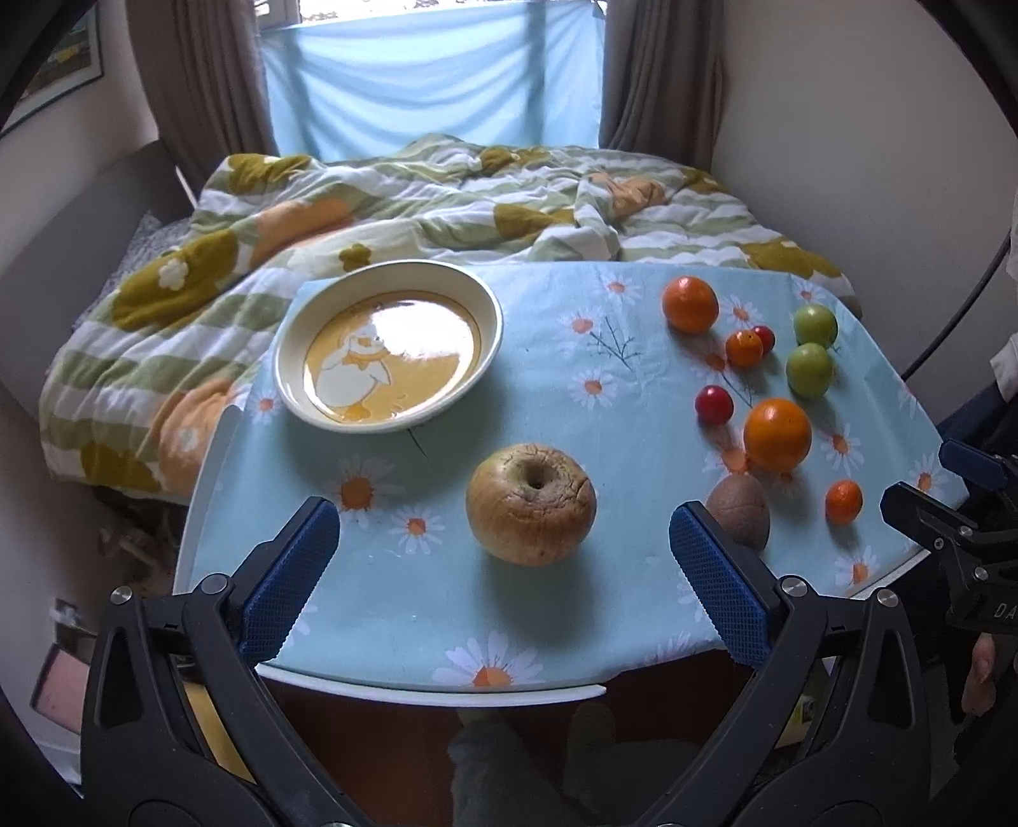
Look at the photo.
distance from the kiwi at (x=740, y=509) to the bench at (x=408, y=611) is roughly 21.6cm
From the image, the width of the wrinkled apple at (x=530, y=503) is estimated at 7.0cm.
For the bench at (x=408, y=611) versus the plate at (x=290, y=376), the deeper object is the plate.
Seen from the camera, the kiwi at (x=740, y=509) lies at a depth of 20.7cm.
